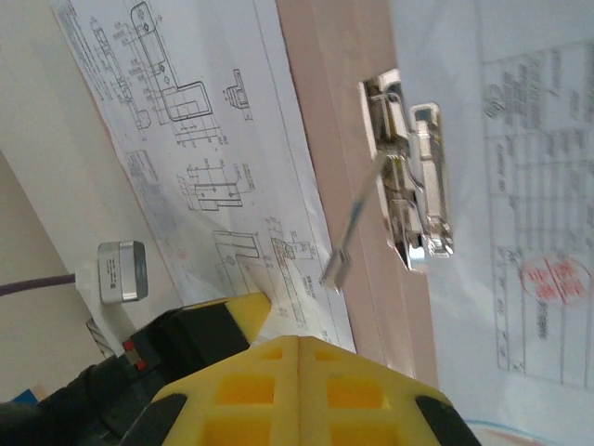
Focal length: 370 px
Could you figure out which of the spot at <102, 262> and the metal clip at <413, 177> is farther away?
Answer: The spot at <102, 262>.
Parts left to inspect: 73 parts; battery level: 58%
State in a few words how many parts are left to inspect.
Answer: 73 parts
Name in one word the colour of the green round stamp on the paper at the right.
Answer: Red
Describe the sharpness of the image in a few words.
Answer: Slightly soft and blurry
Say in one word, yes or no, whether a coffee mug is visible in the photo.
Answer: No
